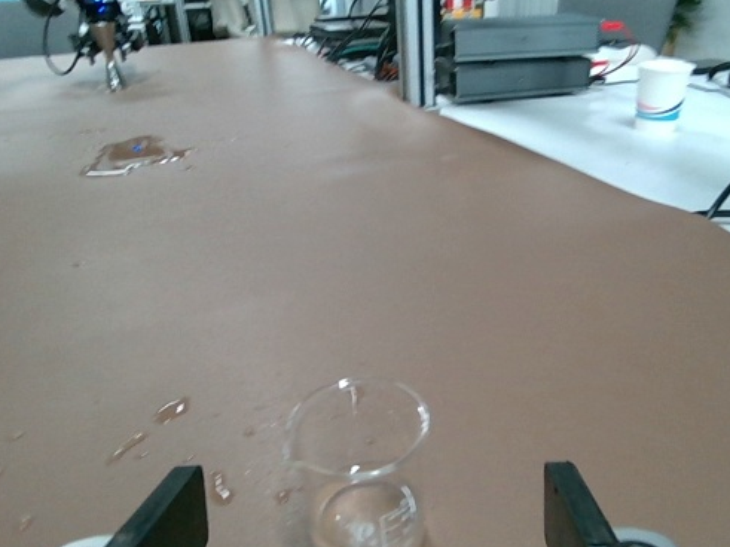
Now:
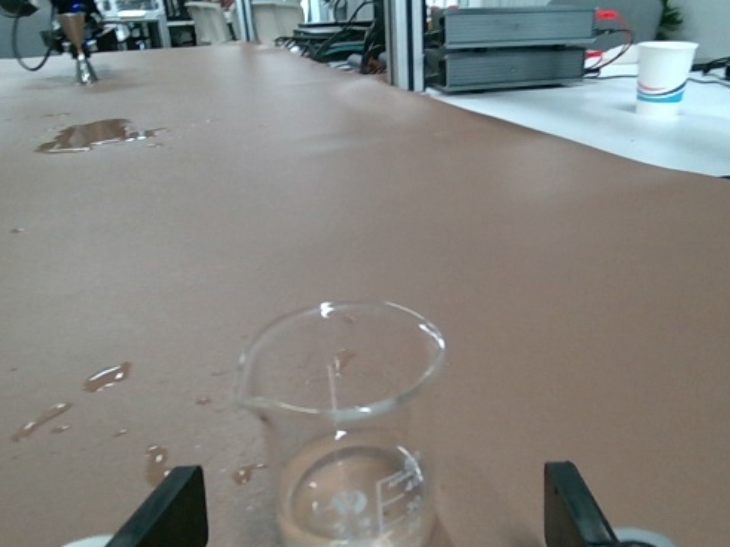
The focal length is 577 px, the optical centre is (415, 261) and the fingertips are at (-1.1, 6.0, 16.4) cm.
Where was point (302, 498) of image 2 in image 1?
[328, 518]
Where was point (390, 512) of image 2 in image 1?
[390, 535]
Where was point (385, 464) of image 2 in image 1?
[389, 496]
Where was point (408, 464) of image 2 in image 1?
[404, 502]
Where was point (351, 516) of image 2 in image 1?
[363, 538]
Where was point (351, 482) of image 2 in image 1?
[363, 514]
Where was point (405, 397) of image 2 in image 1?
[401, 461]
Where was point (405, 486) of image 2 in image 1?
[401, 518]
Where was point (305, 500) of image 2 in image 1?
[330, 519]
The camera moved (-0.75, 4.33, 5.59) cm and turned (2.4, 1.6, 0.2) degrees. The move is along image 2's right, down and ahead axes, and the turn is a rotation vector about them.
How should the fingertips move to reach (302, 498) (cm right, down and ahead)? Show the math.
Same point in image 1: (328, 518)
Lens distortion: small
Corrected for the turn = (328, 518) rotated by (-2.4, -1.6, -0.2) degrees = (310, 549)
Disparity in y = 549 - 498 = 51 px
Pixels from centre = 549 - 261 = 288 px
Depth = (focal length * move down - pixels from centre * move ahead) / disparity = (577 * 4.33 - 288 * 5.59) / 51 = (2498.41 - 1609.92) / 51 = 888.49 / 51 = 17.4 cm
Right of the camera = (x - centre x) * depth / focal length = (302 - 415) * 17.4 / 577 = -3.4 cm
Down from the camera = (y - centre y) * depth / focal length = (498 - 261) * 17.4 / 577 = 7.1 cm
From the fingertips = (right, down, depth) - fingertips = (-3.4, 7.1, 17.4) - (-1.1, 6.0, 16.4) = (-2.3, 1.1, 1.0) cm
Between the fingers? maybe
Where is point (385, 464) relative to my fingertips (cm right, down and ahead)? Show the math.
Same point in image 1: (389, 496)
Lens distortion: small
Corrected for the turn = (389, 496) rotated by (-2.4, -1.6, -0.2) degrees = (373, 525)
Disparity in y = 525 - 464 = 61 px
Pixels from centre = 525 - 261 = 264 px
Depth = (focal length * move down - pixels from centre * move ahead) / disparity = (577 * 4.33 - 264 * 5.59) / 61 = (2498.41 - 1475.76) / 61 = 1022.65 / 61 = 16.8 cm
Right of the camera = (x - centre x) * depth / focal length = (385 - 415) * 16.8 / 577 = -0.9 cm
Down from the camera = (y - centre y) * depth / focal length = (464 - 261) * 16.8 / 577 = 5.9 cm
From the fingertips = (right, down, depth) - fingertips = (-0.9, 5.9, 16.8) - (-1.1, 6.0, 16.4) = (0.2, -0.1, 0.4) cm
Between the fingers? yes
